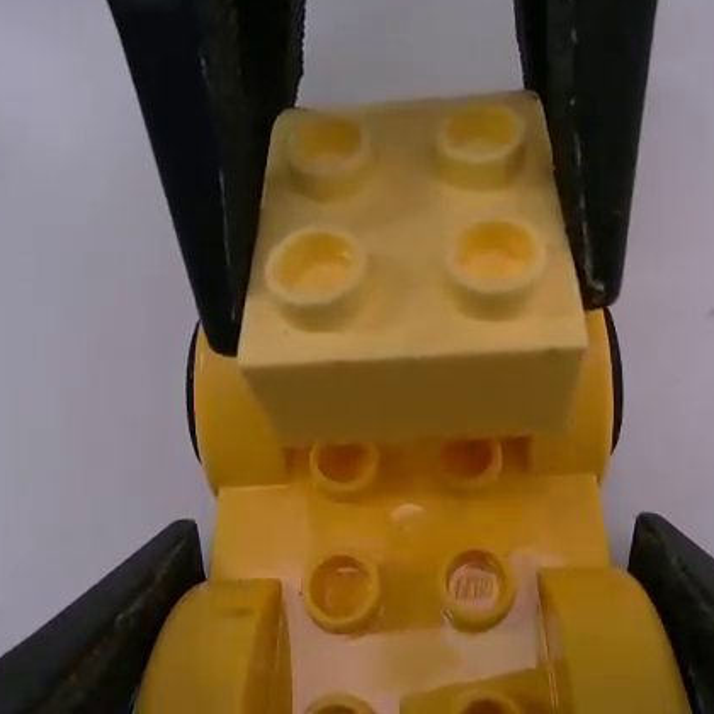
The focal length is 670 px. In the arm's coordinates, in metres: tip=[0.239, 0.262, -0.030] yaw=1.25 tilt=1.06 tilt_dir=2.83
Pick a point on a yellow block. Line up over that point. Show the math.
Yellow block: pixel (218, 662)
Where the gripper would land: (420, 558)
Error right in the image ≈ -0.020 m
Error up in the image ≈ -0.016 m
Image right, in the arm's axes = (cos(yaw), sin(yaw)) = (cos(1.25), sin(1.25)) = (0.315, 0.949)
Image up, in the arm's axes = (-sin(yaw), cos(yaw)) = (-0.949, 0.315)
Move = error right × image right + error up × image up = -0.020 × (0.315, 0.949) + (-0.016) × (-0.949, 0.315) = (0.009, -0.024) m
Goal = tip + move = (0.239, 0.262) + (0.009, -0.024) = (0.248, 0.238) m
Distance to move = √(0.009² + (-0.024)²) = 0.026 m
Already lined up (within 0.02 m)? 0.026 ≥ 0.02, so no
